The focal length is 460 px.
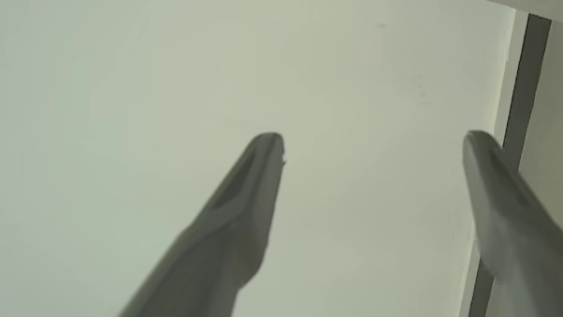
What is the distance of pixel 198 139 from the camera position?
27.48 inches

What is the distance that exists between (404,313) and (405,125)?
405 mm

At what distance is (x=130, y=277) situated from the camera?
79.7cm

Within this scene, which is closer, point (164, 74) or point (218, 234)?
point (218, 234)

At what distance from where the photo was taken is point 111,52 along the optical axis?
63.7cm

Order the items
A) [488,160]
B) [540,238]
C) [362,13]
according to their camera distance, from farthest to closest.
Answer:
1. [362,13]
2. [488,160]
3. [540,238]

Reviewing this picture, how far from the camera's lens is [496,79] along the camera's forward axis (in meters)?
0.659

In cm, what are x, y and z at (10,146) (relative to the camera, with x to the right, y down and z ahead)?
(-35.3, -1.8, 69.0)

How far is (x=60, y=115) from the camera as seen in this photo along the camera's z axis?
0.675 metres

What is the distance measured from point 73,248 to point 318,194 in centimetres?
37.3

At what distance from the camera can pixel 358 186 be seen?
0.744 meters

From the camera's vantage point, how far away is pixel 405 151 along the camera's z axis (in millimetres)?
715

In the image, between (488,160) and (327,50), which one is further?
(327,50)

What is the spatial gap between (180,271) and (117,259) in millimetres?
755

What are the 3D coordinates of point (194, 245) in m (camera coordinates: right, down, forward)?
(-0.014, 0.015, 0.085)

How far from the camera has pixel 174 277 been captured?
0.260ft

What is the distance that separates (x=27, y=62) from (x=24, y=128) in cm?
9.3

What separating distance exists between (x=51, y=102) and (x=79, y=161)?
89mm

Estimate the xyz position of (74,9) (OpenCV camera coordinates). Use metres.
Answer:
(-0.248, -0.183, 0.611)

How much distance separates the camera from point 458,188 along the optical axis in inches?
29.60

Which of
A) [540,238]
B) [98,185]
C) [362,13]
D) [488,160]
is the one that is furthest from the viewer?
[98,185]

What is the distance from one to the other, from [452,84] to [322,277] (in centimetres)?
41.0

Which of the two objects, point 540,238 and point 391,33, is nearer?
point 540,238
